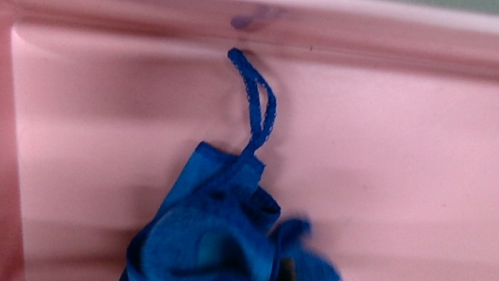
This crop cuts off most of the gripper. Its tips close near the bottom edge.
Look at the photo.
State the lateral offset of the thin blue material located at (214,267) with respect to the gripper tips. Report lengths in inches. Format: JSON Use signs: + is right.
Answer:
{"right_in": -0.5}
